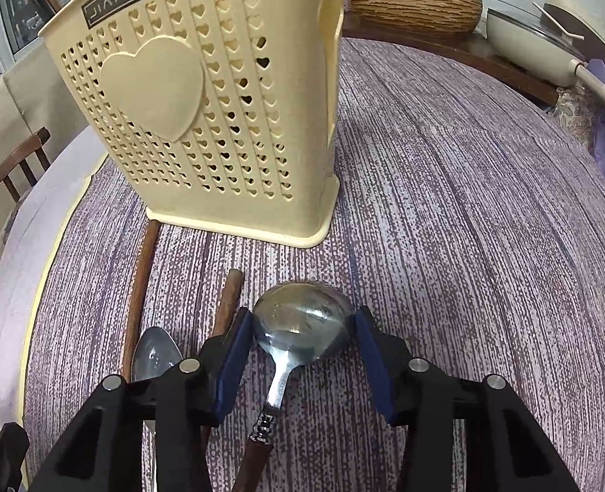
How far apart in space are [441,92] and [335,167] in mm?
207

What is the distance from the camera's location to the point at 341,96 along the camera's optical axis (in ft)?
0.841

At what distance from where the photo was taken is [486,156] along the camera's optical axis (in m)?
0.192

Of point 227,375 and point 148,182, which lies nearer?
point 227,375

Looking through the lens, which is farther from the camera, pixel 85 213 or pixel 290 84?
pixel 85 213

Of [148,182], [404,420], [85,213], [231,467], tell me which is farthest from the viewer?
[85,213]

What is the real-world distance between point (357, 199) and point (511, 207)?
12.1cm

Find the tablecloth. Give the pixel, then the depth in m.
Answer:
(458,224), 0.154 m

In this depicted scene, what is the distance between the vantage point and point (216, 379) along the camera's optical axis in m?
0.073

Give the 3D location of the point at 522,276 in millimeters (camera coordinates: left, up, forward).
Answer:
(-137, -19, 129)

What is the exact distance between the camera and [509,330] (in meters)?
0.112

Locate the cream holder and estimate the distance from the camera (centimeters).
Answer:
(196, 104), 8.7 centimeters

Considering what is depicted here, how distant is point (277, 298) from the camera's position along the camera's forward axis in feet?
0.410

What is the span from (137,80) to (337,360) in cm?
14.9

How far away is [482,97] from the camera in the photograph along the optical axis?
10.42 inches

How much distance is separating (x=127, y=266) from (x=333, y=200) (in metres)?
0.142

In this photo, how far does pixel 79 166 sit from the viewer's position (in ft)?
0.801

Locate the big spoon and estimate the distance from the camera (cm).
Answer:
(303, 322), 11.6 cm

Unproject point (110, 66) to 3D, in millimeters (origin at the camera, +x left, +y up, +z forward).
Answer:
(79, 73, 72)

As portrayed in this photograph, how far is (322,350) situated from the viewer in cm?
11.3
